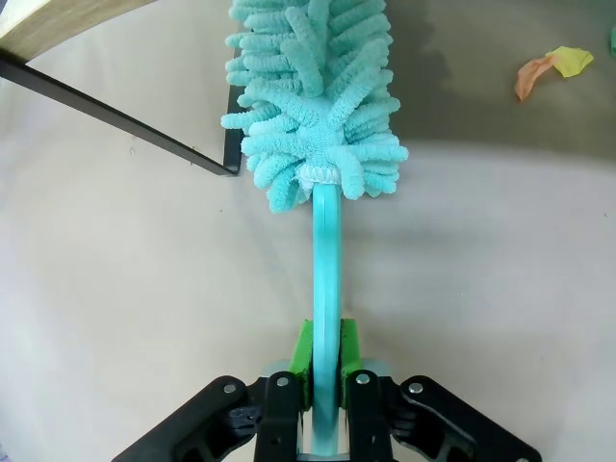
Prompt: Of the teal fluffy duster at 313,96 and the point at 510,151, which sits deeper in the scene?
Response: The more distant is the point at 510,151.

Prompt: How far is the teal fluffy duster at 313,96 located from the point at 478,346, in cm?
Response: It's about 14 centimeters.

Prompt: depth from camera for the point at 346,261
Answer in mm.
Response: Looks like 186 millimeters.

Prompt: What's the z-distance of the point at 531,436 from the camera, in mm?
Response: I'd estimate 143 millimeters.

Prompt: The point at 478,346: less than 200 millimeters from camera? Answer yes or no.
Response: Yes

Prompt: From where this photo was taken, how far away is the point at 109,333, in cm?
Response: 25 centimeters or so.

